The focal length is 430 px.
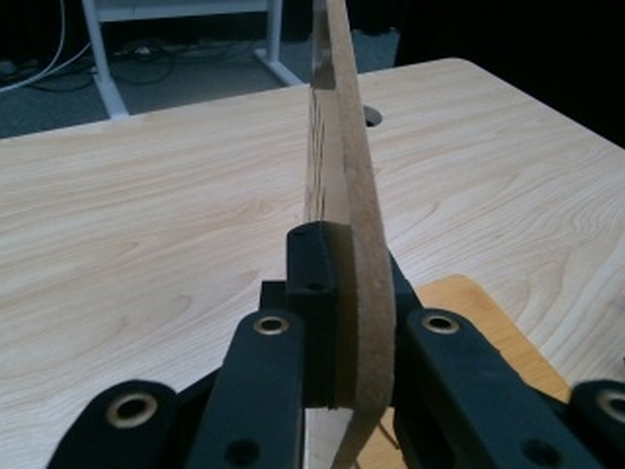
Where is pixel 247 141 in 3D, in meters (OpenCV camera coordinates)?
(-0.064, -0.090, 0.409)

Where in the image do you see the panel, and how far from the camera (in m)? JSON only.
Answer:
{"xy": [352, 176], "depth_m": 0.081}

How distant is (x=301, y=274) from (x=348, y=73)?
4.7cm

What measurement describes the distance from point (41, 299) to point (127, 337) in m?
0.064

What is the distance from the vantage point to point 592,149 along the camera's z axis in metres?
0.490

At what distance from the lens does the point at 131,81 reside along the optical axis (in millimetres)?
1602

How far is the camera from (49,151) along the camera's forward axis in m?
0.358

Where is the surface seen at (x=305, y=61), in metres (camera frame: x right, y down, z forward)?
(-0.034, -0.798, 1.955)

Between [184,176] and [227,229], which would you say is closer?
[227,229]

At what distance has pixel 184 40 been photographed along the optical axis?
187.2 centimetres

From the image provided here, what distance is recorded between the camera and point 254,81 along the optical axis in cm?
173.7

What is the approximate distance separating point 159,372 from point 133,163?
0.659ft

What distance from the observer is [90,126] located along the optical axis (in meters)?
0.391

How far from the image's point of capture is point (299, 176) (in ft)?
1.255

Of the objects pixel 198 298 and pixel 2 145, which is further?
pixel 2 145

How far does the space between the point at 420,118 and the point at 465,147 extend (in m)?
0.064

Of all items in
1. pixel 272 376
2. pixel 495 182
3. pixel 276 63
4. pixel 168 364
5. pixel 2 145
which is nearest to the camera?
pixel 272 376

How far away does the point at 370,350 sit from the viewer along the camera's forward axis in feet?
0.216
